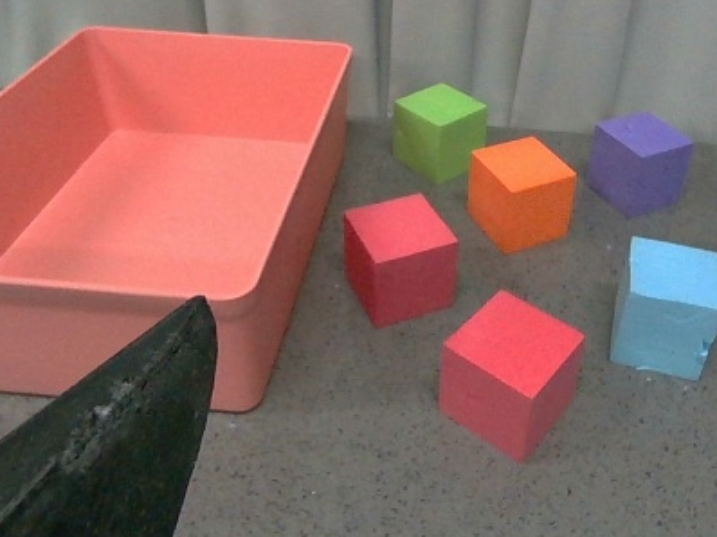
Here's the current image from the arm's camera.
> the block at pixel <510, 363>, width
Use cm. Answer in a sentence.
The span of the block at pixel <510, 363> from edge to edge is 8.0 cm.
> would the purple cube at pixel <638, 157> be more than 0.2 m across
no
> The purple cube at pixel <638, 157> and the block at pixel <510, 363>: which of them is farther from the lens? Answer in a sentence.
From the camera's viewpoint, the farther of the purple cube at pixel <638, 157> and the block at pixel <510, 363> is the purple cube.
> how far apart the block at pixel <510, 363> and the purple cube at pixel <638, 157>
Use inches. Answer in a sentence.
The Euclidean distance from the block at pixel <510, 363> to the purple cube at pixel <638, 157> measures 10.1 in.
